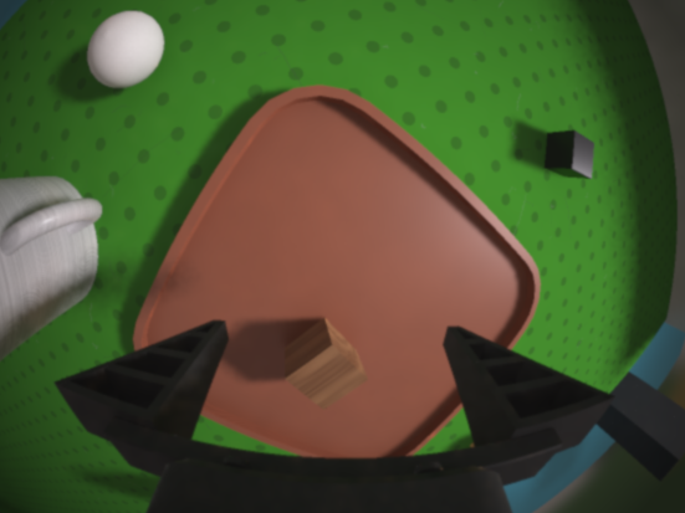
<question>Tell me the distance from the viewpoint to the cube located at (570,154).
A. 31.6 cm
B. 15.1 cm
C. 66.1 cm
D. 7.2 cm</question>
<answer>B</answer>
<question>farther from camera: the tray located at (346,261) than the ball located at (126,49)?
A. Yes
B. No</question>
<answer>A</answer>
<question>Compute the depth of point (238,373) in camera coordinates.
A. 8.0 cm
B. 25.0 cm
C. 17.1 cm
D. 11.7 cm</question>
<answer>C</answer>
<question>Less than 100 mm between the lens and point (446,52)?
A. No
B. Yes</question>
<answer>A</answer>
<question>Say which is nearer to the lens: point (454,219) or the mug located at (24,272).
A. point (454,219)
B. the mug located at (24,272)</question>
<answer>B</answer>
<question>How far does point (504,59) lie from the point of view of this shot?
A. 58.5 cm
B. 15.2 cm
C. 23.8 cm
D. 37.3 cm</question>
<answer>B</answer>
